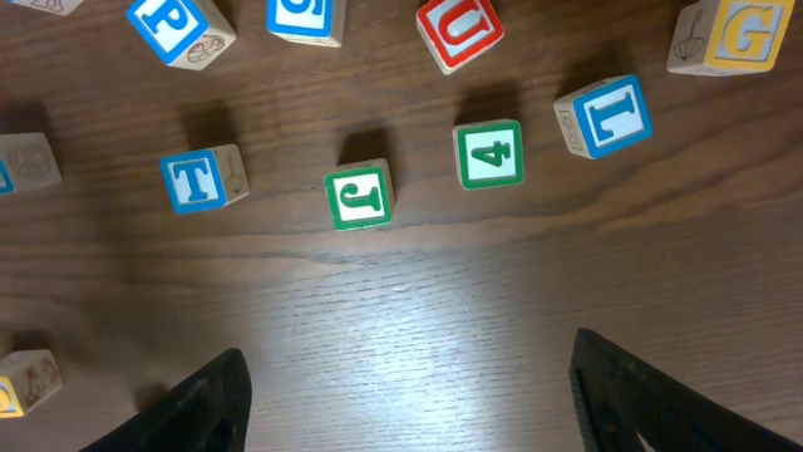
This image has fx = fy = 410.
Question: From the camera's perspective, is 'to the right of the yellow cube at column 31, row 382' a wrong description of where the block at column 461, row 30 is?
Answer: no

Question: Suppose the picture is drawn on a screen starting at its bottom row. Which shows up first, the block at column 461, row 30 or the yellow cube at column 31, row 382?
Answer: the yellow cube

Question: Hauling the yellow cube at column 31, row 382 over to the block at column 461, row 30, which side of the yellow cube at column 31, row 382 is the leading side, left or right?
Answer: right

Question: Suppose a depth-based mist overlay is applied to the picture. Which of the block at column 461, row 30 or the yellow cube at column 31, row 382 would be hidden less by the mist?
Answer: the block

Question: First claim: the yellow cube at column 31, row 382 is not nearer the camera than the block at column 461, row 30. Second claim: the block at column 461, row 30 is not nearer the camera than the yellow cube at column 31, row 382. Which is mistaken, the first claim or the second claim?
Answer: the second claim

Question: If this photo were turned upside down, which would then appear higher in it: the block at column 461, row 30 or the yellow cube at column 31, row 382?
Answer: the yellow cube

